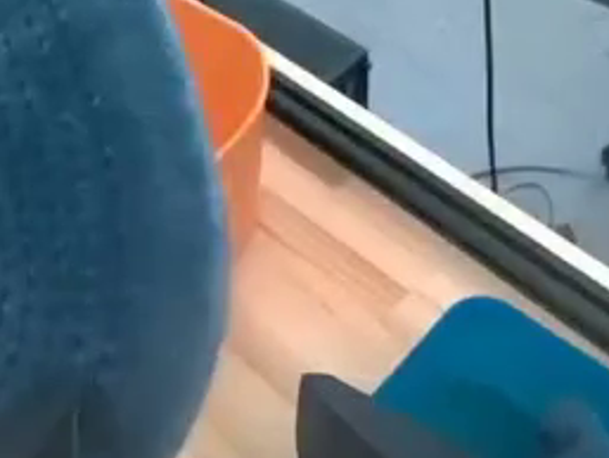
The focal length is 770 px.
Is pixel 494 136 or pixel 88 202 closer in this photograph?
pixel 88 202

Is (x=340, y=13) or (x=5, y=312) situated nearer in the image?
(x=5, y=312)

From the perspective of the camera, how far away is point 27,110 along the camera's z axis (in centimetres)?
11.3

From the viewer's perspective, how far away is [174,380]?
116 millimetres

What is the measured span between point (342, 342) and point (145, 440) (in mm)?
327

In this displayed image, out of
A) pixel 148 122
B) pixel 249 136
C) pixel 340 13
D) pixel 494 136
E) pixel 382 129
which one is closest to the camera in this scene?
pixel 148 122

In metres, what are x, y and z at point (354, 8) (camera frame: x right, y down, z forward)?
(0.090, -0.451, 1.677)

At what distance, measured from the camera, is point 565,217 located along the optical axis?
140.0 centimetres

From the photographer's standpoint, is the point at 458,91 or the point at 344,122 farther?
the point at 458,91

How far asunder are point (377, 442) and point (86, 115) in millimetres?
62

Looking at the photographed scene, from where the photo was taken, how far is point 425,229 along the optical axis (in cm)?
47.6

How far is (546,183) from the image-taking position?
56.50 inches

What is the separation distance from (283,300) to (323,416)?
1.180 ft

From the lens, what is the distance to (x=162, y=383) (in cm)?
11.6

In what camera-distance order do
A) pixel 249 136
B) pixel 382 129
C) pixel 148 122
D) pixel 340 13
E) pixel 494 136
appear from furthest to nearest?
pixel 340 13 > pixel 494 136 > pixel 382 129 > pixel 249 136 > pixel 148 122

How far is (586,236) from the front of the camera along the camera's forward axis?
4.526 feet

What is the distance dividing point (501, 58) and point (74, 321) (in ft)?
5.101

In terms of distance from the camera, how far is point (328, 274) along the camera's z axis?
0.464m

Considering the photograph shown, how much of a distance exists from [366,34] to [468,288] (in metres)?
1.257

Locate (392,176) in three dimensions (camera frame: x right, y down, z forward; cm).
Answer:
(4.8, -3.0, 47.9)

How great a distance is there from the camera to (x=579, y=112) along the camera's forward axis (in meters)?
1.507

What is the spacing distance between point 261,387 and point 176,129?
33.3cm

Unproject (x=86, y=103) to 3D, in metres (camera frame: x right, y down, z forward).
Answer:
(-0.032, -0.019, 0.111)
